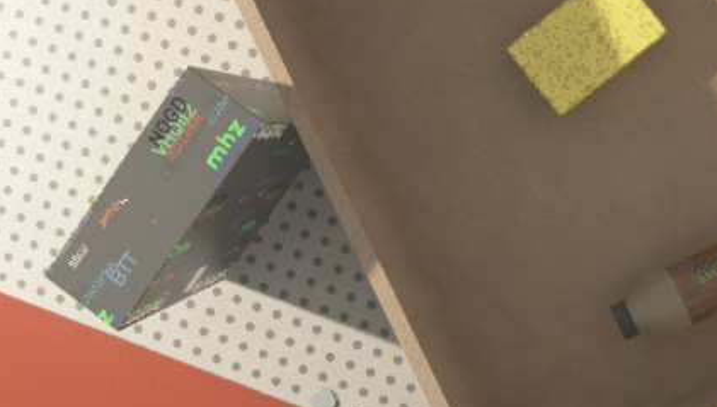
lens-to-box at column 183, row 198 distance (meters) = 0.62
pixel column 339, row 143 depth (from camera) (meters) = 0.72
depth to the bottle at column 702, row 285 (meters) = 0.73
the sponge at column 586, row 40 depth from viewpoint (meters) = 0.75
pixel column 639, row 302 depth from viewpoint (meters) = 0.75
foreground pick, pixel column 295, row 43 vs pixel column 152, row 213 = pixel column 152, row 213
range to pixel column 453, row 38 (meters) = 0.80
